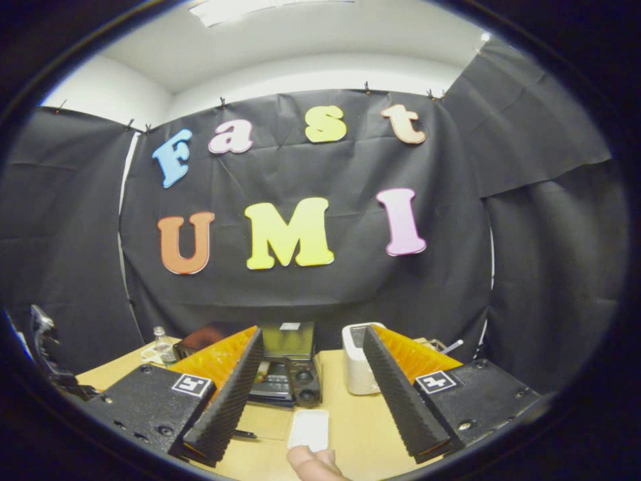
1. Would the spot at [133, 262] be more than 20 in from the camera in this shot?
Yes
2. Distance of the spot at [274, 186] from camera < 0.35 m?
No
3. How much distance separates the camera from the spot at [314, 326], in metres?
0.500 m
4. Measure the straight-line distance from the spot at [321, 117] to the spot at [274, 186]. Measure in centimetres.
44.3 cm
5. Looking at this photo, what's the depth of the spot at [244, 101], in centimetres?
86.2 cm
